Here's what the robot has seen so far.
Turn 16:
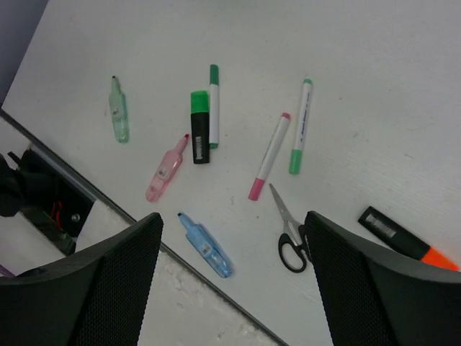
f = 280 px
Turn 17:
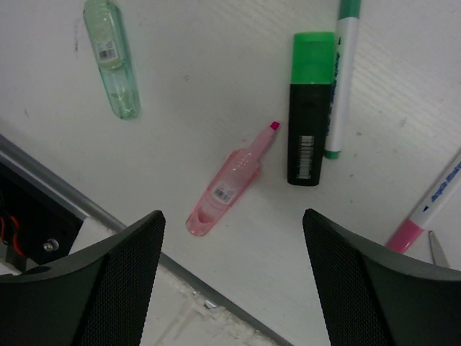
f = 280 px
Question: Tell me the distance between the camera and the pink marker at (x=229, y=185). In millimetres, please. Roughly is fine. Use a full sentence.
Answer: The distance between the lens and the pink marker at (x=229, y=185) is 227mm.

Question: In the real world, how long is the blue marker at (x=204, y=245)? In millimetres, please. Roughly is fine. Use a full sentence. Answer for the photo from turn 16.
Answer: At its longest, the blue marker at (x=204, y=245) measures roughly 116mm.

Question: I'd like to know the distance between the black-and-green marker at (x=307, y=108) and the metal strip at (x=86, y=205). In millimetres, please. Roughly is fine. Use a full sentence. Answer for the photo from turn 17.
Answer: Taking depth into account, the black-and-green marker at (x=307, y=108) and the metal strip at (x=86, y=205) are 218mm apart.

